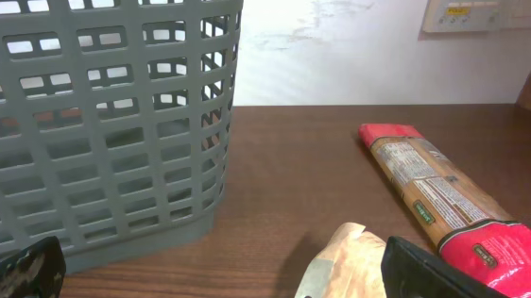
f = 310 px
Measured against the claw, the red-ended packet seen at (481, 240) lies right.
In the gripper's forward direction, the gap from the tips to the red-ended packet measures 5 inches.
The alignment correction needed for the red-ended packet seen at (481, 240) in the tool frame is 9 inches right and 5 inches down.
